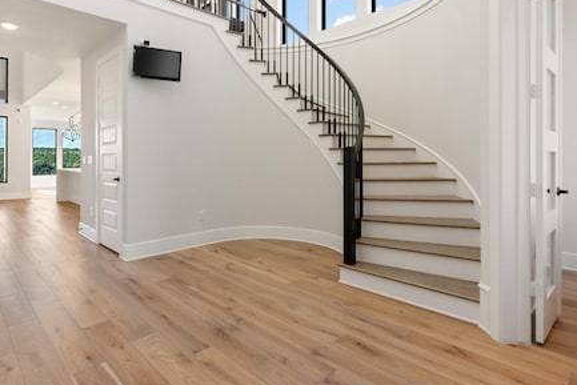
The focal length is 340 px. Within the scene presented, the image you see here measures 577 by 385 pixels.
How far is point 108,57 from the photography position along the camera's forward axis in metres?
3.85

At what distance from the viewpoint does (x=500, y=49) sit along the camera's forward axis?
2194mm

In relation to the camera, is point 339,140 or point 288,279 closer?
point 288,279

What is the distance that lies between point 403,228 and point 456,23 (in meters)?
2.57

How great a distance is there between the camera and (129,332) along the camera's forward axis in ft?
7.18

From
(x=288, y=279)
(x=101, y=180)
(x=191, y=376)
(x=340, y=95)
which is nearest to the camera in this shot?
(x=191, y=376)

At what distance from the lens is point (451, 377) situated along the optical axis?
1.97 metres

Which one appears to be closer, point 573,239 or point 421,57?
point 573,239

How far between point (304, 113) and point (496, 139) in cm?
262

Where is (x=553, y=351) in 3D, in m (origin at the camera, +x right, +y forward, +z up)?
(1.51, 2.30, -0.90)

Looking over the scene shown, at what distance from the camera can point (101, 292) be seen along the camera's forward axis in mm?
2778

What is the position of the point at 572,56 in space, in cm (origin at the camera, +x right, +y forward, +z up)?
(275, 367, 136)

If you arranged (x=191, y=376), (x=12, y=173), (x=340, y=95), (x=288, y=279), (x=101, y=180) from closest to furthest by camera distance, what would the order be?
(x=191, y=376) < (x=288, y=279) < (x=101, y=180) < (x=340, y=95) < (x=12, y=173)

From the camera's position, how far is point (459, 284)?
2.83 meters

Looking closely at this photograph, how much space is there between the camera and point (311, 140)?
4491 mm

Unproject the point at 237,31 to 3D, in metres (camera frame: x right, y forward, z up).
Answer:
(-0.75, 4.73, 2.35)

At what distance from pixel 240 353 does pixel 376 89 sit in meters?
4.38

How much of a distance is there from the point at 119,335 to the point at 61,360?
354mm

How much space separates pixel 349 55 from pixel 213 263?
3.98 m

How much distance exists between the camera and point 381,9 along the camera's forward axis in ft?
17.5

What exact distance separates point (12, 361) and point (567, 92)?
5.05 m

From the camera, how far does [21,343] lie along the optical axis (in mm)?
1974

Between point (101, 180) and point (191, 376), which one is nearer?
point (191, 376)
